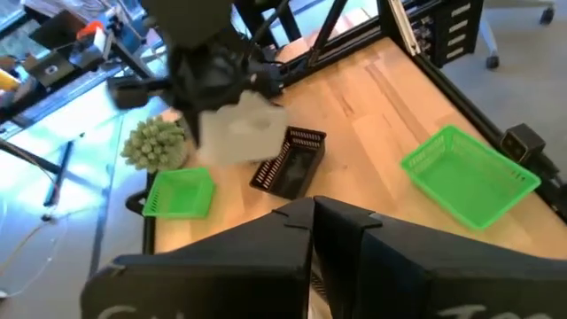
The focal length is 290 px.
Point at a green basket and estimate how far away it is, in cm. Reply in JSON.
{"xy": [475, 182], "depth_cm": 48.6}
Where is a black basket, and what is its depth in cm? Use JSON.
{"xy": [284, 174], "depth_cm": 64.5}
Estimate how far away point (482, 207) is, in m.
0.46
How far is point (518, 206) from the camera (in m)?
0.45
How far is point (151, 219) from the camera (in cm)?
71.3
